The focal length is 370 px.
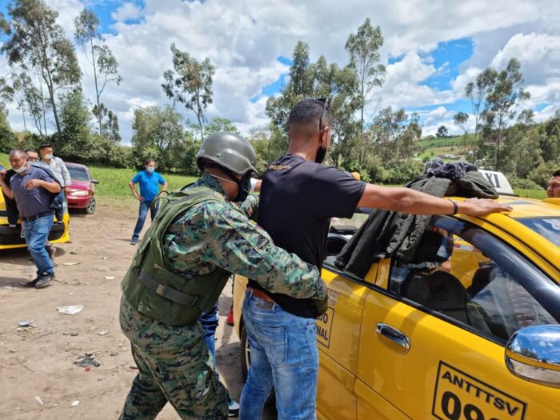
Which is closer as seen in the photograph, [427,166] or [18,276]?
[427,166]

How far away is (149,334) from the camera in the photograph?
163cm

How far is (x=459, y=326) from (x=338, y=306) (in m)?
0.66

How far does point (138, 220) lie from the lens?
7.80 m

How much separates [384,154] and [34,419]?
48.8 m

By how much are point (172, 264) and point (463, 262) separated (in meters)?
1.61

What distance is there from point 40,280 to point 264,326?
4.71 meters

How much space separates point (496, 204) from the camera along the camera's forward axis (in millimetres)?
1672

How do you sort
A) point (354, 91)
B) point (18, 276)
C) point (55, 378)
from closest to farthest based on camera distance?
point (55, 378)
point (18, 276)
point (354, 91)

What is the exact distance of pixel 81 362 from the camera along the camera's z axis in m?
3.32

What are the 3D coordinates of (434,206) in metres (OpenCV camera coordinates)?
(0.69, -0.01, 1.65)

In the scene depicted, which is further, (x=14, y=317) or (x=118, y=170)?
(x=118, y=170)

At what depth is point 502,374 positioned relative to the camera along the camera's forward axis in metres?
1.29

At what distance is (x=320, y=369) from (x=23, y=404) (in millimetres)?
2274

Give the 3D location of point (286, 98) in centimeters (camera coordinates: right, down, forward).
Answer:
(61, -1137, 3712)

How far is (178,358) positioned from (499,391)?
1.29m

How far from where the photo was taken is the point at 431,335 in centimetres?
154

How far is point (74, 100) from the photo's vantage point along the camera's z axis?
112ft

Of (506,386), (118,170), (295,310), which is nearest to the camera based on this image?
(506,386)

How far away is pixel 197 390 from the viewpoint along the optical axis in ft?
5.57

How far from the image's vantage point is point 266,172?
6.14 ft

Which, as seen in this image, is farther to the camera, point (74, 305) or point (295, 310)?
point (74, 305)

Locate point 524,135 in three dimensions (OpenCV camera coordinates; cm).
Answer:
(3142, -957, 4703)
